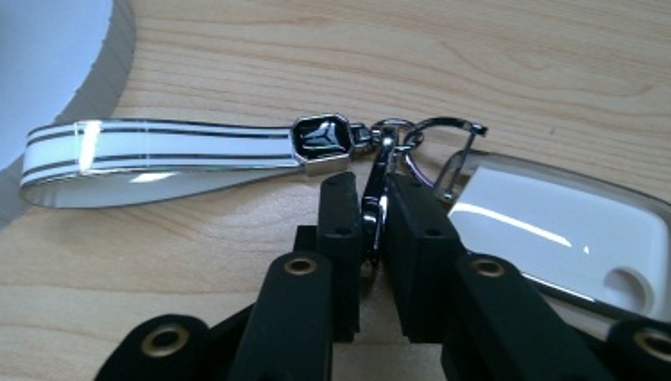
Question: Would the keychain clasp at (371, 213) be more than 5 cm from the camera in this shot? (Y/N)
Answer: Y.

Question: How far is the desk at (496, 59) from me, looking through this camera? Tell me briefly.
Answer: Looks like 14.4 cm.

Question: how far away is the point at (213, 61) from the camera in this shot
Tell me briefly.
Answer: Around 14.0 cm.

Question: How far does the point at (462, 101) lie from the point of view of this shot? Tell me briefly.
Answer: Depth: 13.5 cm.

Question: What is the Euclidean distance between the point at (152, 142) and the keychain clasp at (371, 213)? Answer in a sentence.
Answer: My estimate is 6.2 cm.

Question: Do you think the point at (491, 126) or the point at (138, 151) is closer to the camera? Answer in a sentence.
Answer: It's the point at (138, 151).

